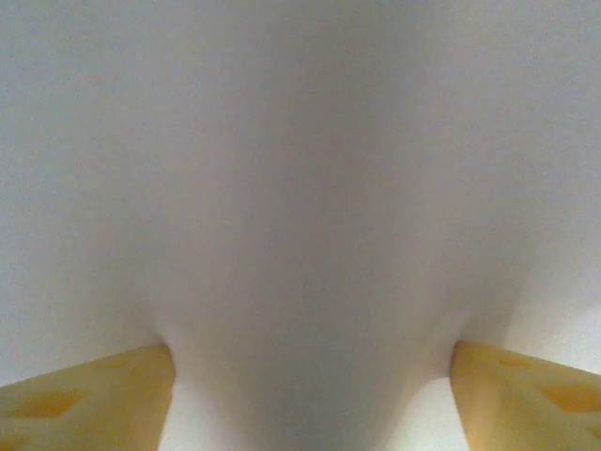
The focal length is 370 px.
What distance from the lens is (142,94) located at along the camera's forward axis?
2.50 inches

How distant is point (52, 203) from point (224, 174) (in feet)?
0.119

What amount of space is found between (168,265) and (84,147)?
29mm

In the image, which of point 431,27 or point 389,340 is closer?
point 431,27

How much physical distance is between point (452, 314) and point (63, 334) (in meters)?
0.095

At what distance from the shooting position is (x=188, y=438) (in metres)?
0.110

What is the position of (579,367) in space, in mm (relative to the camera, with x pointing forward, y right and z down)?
(95, 72, 37)

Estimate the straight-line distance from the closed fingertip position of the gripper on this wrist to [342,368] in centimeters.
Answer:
0.9

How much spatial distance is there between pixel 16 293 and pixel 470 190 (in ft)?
0.336

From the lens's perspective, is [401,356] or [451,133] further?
[401,356]

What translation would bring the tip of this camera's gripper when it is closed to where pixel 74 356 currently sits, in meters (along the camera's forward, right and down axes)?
(0.001, -0.061, -0.001)

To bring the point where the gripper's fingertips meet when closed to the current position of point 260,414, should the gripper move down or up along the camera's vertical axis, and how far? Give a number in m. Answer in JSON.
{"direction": "down", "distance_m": 0.019}

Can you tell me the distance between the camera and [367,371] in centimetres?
9.6

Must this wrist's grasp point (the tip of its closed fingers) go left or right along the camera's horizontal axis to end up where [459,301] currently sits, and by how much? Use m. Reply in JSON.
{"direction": "right", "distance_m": 0.034}

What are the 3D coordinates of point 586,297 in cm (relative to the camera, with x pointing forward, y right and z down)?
(8.4, 6.5, 1.6)

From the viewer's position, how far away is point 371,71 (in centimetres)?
6.2

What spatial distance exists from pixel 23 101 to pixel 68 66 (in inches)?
0.44

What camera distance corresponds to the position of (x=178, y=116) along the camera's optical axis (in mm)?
65

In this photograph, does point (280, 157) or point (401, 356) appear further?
point (401, 356)

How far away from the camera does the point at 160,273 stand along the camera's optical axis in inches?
3.21

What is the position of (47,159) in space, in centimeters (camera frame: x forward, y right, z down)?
(6.9, -4.9, -1.3)

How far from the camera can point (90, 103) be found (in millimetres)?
64

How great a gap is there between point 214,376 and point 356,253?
52 mm

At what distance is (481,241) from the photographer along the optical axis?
0.253ft

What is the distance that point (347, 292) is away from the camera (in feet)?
0.274
